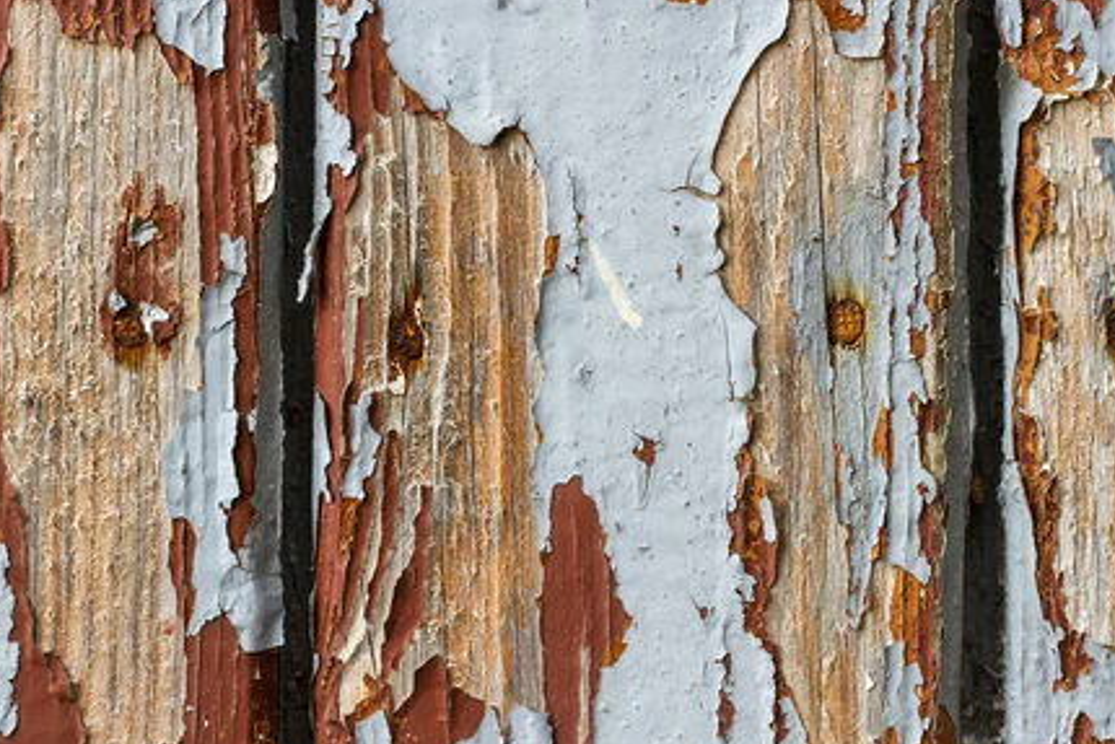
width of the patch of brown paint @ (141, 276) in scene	1.1 centimeters.
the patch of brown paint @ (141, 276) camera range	33.1 centimeters.
